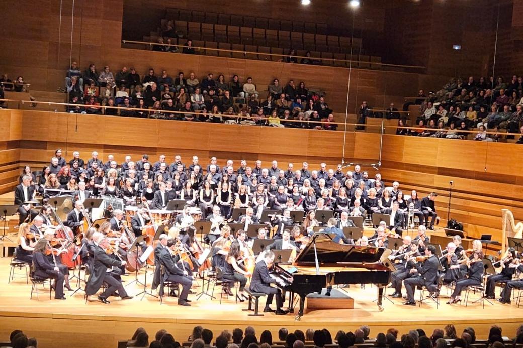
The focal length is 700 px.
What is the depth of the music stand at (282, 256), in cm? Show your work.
Endpoints: (272, 251), (292, 251)
Real size ≈ 31.7 cm
Size in pixels = 292 − 272 = 20 px
Depth = focal length × real size ÷ size in pixels = 700 × 31.7 ÷ 20 = 1109.5 cm
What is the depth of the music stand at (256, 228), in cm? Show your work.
Endpoints: (246, 231), (268, 232)
Real size ≈ 39.0 cm
Size in pixels = √((268 − 246)² + (232 − 231)²) = 22 px
Depth = focal length × real size ÷ size in pixels = 700 × 39.0 ÷ 22 = 1240.9 cm
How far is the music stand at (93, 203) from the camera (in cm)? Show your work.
Endpoints: (83, 203), (101, 203)
Real size ≈ 34.2 cm
Size in pixels = 101 − 83 = 18 px
Depth = focal length × real size ÷ size in pixels = 700 × 34.2 ÷ 18 = 1330.0 cm
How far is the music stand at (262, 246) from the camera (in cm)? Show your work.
Endpoints: (254, 254), (273, 239)
Real size ≈ 41.0 cm
Size in pixels = √((273 − 254)² + (254 − 239)²) = 24 px
Depth = focal length × real size ÷ size in pixels = 700 × 41.0 ÷ 24 = 1195.8 cm
